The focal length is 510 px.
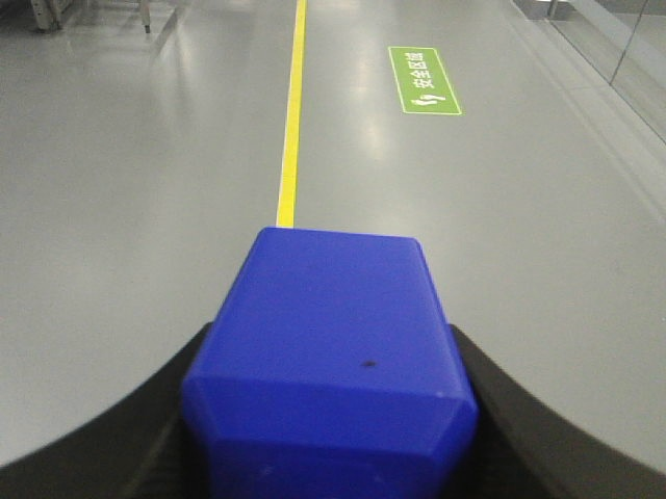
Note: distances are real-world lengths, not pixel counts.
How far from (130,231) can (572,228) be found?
1457 mm

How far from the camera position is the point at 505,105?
7.995ft

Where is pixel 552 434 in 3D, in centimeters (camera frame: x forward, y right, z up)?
(8.0, 3.4, -3.1)

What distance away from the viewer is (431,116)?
231.5cm

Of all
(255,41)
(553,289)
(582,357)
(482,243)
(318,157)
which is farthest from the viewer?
(255,41)

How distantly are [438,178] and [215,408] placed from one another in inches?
75.87

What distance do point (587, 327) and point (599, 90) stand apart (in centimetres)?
166.7

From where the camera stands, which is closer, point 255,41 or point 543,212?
point 543,212

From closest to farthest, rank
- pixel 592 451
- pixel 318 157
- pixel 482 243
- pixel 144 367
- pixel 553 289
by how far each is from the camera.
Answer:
1. pixel 592 451
2. pixel 144 367
3. pixel 553 289
4. pixel 482 243
5. pixel 318 157

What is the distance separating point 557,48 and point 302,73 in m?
1.55

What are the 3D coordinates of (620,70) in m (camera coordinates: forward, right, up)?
(2.605, 1.454, 0.811)

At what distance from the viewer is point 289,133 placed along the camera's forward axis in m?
2.13

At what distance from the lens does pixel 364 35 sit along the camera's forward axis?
3.01m

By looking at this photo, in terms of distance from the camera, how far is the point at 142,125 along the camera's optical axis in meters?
2.11

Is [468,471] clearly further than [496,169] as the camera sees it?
No

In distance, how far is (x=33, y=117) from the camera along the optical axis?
2.10m

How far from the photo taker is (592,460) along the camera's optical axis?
2.94 inches

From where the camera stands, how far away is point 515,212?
1.81 metres

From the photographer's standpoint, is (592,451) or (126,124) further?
(126,124)

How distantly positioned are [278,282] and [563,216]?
1.89 meters

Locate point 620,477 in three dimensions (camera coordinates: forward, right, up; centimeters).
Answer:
(7.3, 4.1, -3.5)

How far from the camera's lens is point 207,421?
0.269 feet

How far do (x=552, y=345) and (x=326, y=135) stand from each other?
119.9 cm
